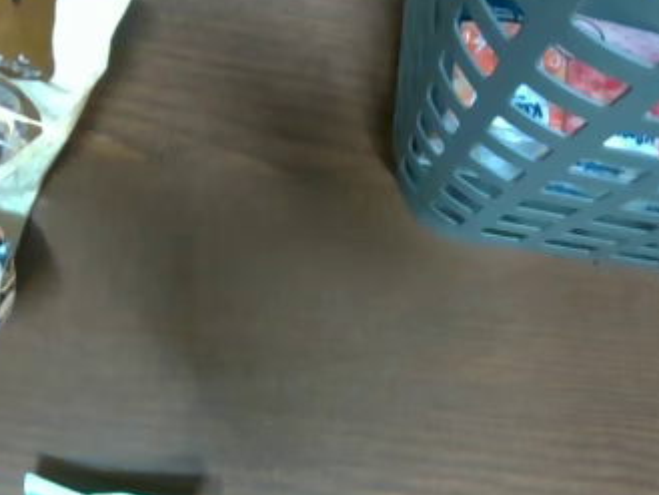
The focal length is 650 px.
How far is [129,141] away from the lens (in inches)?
13.82

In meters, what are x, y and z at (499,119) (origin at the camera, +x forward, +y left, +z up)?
(0.229, -0.058, 0.044)

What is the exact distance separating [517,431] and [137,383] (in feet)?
0.642

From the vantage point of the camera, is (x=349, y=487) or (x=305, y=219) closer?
(x=349, y=487)

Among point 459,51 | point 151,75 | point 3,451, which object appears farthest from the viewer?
point 151,75

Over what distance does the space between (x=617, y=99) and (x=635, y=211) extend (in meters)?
0.098

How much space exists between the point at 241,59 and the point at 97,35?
0.088 metres

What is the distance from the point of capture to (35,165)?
12.25 inches

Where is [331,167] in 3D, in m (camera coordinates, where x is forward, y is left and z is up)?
(0.367, -0.001, 0.045)

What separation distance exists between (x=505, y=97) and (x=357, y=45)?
20.5 centimetres

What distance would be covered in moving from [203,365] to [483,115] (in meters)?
0.183

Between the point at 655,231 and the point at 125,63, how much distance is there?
11.25 inches

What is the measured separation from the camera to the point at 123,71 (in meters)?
0.363

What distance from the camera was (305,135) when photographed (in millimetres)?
369

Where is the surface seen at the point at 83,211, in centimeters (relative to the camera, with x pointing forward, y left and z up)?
(33.5, 12.9, 1.9)

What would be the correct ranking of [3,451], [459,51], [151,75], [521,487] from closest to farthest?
[459,51], [3,451], [521,487], [151,75]

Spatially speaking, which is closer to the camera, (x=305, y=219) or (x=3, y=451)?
(x=3, y=451)

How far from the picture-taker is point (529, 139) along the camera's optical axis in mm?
235

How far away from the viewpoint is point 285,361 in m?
0.330

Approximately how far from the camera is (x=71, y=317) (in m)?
0.318

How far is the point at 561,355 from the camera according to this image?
356 millimetres

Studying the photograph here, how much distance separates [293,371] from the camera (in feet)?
1.079

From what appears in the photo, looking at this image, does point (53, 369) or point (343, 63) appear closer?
point (53, 369)
